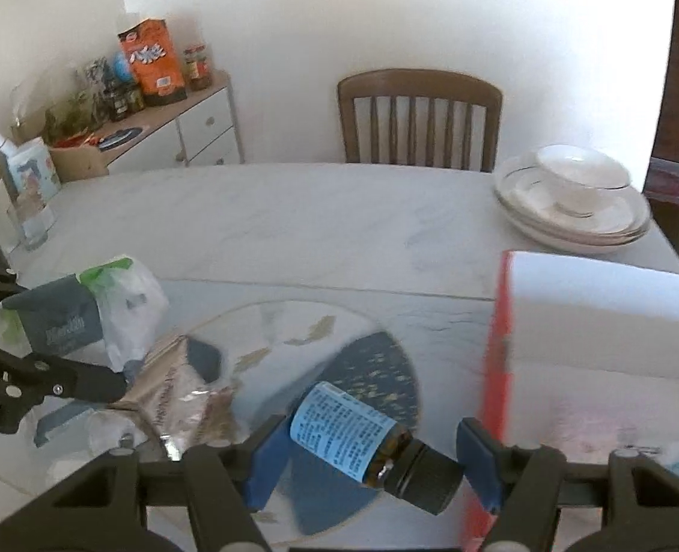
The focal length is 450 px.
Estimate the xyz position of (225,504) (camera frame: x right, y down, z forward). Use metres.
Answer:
(-0.021, 0.039, 0.070)

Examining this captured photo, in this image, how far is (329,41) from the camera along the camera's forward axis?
3.807 ft

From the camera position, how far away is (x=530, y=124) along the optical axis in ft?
3.80

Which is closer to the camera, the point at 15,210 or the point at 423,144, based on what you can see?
the point at 15,210

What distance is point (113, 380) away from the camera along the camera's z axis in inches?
7.36

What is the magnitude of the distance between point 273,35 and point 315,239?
0.94 m

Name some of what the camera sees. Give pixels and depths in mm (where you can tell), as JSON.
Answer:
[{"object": "bowl", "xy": [572, 198], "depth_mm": 449}, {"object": "red box", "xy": [497, 343]}, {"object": "crumpled snack wrapper", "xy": [175, 397], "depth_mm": 308}, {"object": "mat", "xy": [325, 343], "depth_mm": 396}, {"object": "chair", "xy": [419, 113], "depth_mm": 1203}, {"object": "small brown bottle", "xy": [347, 436], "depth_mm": 128}]

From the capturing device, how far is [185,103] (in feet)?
3.77

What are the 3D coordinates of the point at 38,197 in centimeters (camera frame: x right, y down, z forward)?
(-54.1, -15.3, 66.2)

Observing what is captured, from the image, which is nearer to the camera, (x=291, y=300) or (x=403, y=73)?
(x=291, y=300)

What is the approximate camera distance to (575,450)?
23.2 cm

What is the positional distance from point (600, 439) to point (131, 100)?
135.4cm

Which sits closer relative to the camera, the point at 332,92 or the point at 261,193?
the point at 261,193

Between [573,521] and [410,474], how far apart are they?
190mm

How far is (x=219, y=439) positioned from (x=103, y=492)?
26.8cm

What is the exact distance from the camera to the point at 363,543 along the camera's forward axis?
0.813 feet

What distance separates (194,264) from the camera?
524mm

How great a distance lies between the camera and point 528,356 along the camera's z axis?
346 millimetres
